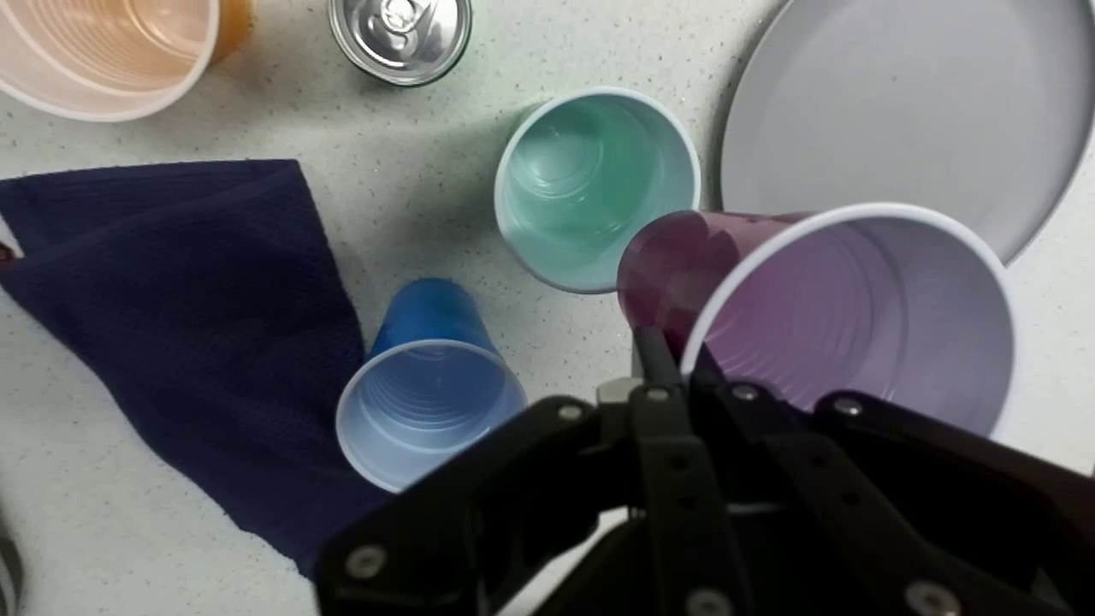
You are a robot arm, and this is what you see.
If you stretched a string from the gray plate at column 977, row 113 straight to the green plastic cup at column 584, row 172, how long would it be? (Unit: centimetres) 26.3
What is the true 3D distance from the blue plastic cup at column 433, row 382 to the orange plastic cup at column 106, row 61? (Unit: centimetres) 20.8
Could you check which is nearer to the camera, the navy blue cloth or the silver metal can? silver metal can
